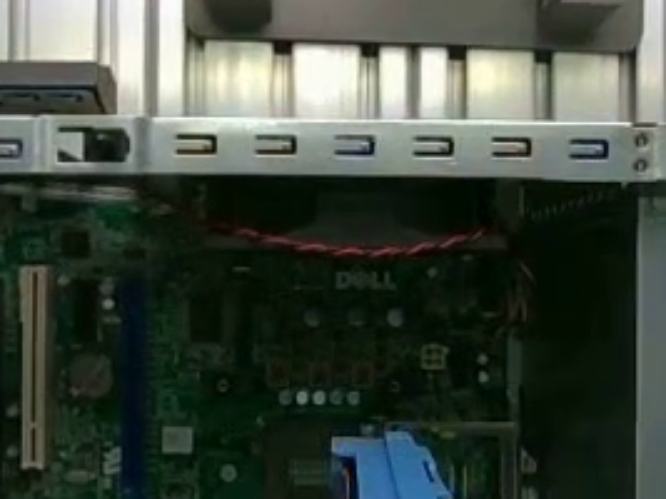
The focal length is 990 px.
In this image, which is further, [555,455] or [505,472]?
[505,472]

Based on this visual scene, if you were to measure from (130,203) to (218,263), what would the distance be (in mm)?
46

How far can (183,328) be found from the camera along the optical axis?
16.84 inches

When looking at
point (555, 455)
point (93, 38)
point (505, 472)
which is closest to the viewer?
point (555, 455)

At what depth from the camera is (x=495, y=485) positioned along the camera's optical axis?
16.57 inches

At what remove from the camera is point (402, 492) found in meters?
0.190

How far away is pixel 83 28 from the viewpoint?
0.446 meters

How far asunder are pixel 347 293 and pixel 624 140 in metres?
0.177

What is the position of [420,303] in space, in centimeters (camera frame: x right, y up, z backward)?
(3.8, -2.4, -43.1)

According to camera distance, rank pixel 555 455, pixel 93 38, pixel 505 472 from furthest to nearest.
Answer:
pixel 93 38 → pixel 505 472 → pixel 555 455

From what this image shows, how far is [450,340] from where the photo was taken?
431 millimetres

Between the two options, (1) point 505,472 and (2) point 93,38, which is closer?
(1) point 505,472

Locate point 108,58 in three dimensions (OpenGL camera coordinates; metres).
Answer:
(-0.101, 0.086, -0.446)

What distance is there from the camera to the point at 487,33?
0.446 m

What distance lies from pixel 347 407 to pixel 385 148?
18.0cm

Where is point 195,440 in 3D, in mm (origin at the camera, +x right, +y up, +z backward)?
(-59, -83, -427)

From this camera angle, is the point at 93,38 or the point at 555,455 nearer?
the point at 555,455

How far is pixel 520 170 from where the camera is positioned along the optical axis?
277mm

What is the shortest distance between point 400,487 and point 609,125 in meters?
0.134

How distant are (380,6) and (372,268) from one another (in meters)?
0.118

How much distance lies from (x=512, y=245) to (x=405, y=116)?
0.253 ft

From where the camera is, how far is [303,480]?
427mm

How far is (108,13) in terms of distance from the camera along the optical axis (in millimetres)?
447
